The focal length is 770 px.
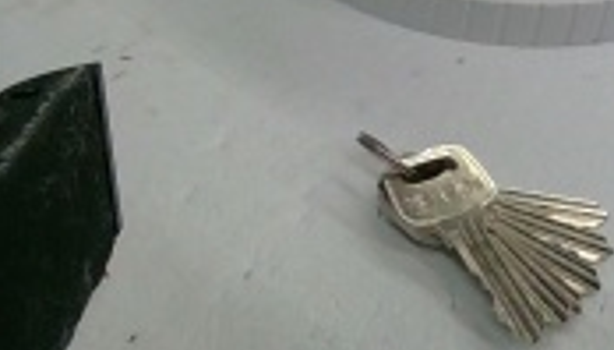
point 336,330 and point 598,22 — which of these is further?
point 598,22

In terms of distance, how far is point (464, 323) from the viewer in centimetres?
16.2

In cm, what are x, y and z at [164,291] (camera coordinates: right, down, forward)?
(-3.1, 2.5, 17.0)

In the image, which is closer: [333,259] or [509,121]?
[333,259]

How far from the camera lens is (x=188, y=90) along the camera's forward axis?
0.216m

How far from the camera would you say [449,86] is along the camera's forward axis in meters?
0.215

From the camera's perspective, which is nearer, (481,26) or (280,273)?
(280,273)

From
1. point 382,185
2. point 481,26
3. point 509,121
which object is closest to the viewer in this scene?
point 382,185

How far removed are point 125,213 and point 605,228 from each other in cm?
11.4

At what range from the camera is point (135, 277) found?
0.173 m

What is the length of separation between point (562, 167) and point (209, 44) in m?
0.108

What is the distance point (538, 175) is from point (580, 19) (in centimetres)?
6.0

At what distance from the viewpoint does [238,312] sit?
0.166 metres

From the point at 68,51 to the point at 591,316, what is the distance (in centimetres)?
16.3

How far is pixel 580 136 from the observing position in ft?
0.656

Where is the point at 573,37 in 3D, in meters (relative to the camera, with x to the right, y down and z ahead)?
(0.080, -0.041, 0.225)

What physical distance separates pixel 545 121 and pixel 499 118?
0.012m

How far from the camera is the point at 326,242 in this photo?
179 mm

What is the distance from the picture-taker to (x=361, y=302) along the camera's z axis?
0.167m

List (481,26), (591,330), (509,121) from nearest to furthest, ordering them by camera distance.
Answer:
(591,330) < (509,121) < (481,26)

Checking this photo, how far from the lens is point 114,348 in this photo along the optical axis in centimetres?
16.1

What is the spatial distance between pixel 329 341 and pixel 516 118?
0.278 ft

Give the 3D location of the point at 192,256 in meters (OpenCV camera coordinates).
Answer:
(-0.026, 0.018, 0.177)
